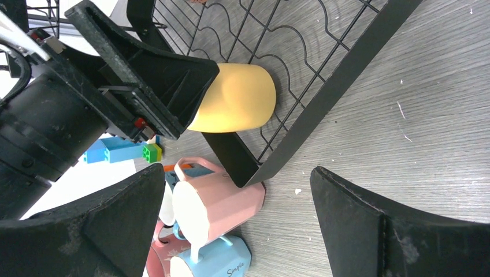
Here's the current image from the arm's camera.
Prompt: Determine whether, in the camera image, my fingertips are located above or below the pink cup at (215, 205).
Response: In the camera image, the fingertips are above the pink cup at (215, 205).

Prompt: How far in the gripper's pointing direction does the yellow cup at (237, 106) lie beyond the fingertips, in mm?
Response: Looking down the gripper's axis, the fingertips are behind the yellow cup at (237, 106) by 112 millimetres.

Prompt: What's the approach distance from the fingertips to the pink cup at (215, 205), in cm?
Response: Looking down the gripper's axis, the fingertips are behind the pink cup at (215, 205) by 4.8 centimetres.

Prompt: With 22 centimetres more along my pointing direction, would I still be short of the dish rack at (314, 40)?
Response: no

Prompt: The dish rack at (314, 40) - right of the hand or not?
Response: yes

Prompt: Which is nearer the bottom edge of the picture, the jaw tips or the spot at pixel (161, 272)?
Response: The spot at pixel (161, 272) is closer to the bottom edge than the jaw tips.

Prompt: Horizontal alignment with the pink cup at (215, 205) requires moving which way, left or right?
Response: Aligning the TCP with the pink cup at (215, 205) requires a shift to the left.

